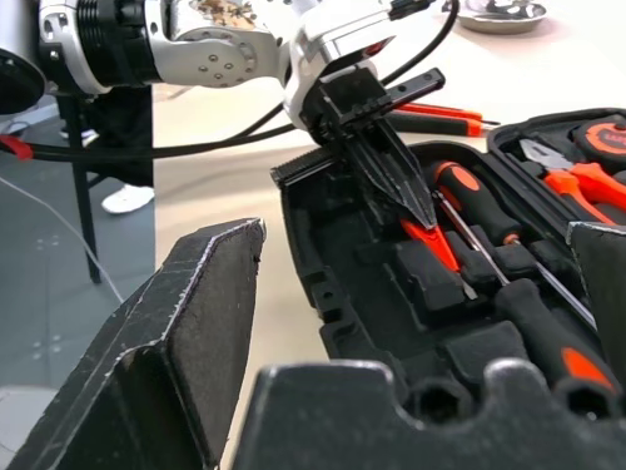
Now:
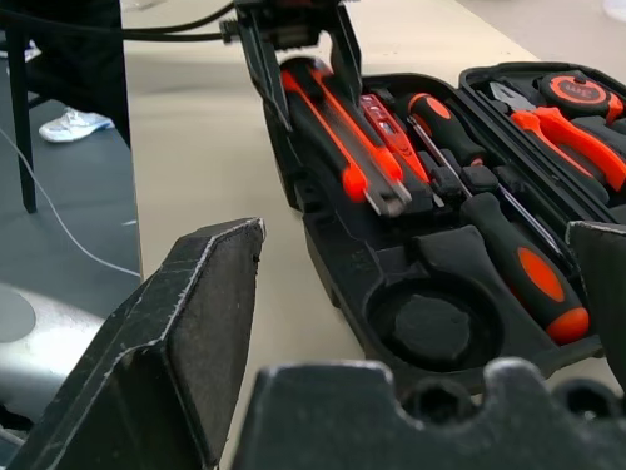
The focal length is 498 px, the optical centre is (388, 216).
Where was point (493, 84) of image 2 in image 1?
[525, 142]
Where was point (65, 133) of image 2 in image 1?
[125, 204]
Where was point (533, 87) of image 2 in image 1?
[569, 139]
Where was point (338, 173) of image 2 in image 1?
moved
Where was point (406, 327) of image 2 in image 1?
hidden
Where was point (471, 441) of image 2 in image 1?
on the gripper
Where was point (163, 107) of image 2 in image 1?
[187, 202]
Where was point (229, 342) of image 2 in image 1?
on the gripper
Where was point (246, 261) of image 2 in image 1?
on the gripper
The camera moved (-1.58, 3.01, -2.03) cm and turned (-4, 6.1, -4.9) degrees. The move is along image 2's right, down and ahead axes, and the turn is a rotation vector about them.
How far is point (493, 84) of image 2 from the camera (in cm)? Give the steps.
Same point in image 1: (525, 142)
Lens distortion: small
With the camera's turn undone = (525, 142) rotated by (4, -6.1, 4.9) degrees = (478, 118)
Shift in y = 118 − 84 = 34 px
Pixels from centre = 118 − 216 = -98 px
Depth = (focal length × move down − pixels from centre × move ahead) ÷ shift = (498 × 3.01 − (-98) × (-2.03)) ÷ 34 = (1498.98 − 198.94) ÷ 34 = 1300.04 ÷ 34 = 38.2 cm
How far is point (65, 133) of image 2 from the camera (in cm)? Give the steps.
Same point in image 1: (125, 204)
Lens distortion: small
With the camera's turn undone = (125, 204) rotated by (4, -6.1, 4.9) degrees = (55, 141)
Shift in x = 55 − 65 = -10 px
Pixels from centre = 55 − 388 = -333 px
Depth = (focal length × move right − pixels from centre × move ahead) ÷ shift = (498 × (-1.58) − (-333) × (-2.03)) ÷ (-10) = (-786.84 − 675.99) ÷ (-10) = -1462.83 ÷ (-10) = 146.3 cm
